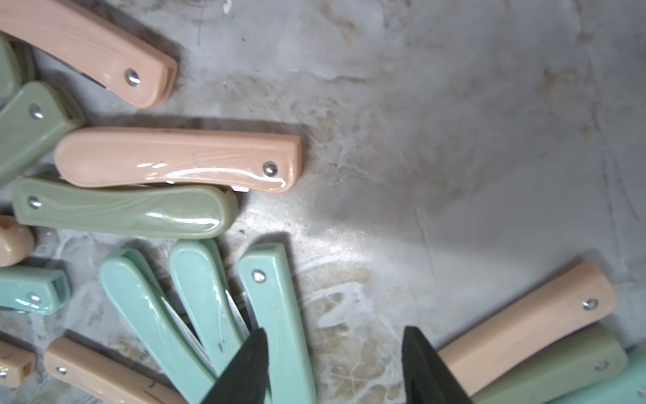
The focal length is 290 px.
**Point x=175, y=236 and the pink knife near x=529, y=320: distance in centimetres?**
15.0cm

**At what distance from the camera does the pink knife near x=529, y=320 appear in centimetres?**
12.0cm

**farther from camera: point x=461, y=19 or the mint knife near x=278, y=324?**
The mint knife near x=278, y=324

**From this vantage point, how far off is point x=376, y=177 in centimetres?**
11.6cm

